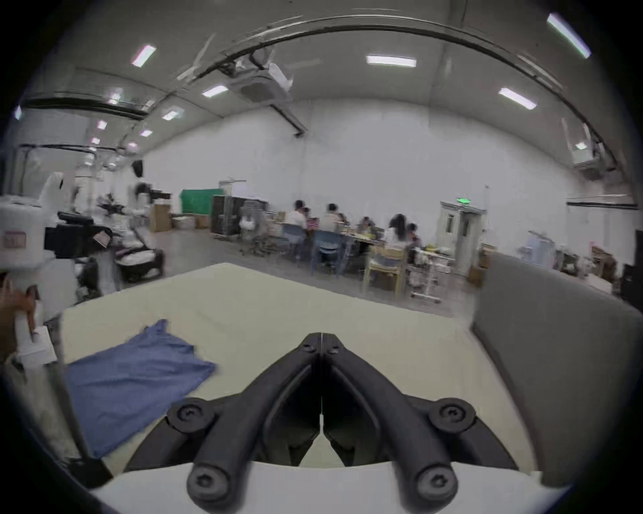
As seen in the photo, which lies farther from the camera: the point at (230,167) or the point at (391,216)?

The point at (230,167)

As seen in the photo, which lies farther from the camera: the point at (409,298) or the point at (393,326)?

The point at (409,298)

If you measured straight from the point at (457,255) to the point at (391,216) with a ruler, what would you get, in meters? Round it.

About 2.6 m

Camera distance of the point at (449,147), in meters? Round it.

About 4.4 m

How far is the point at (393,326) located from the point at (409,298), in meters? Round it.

About 2.1 m

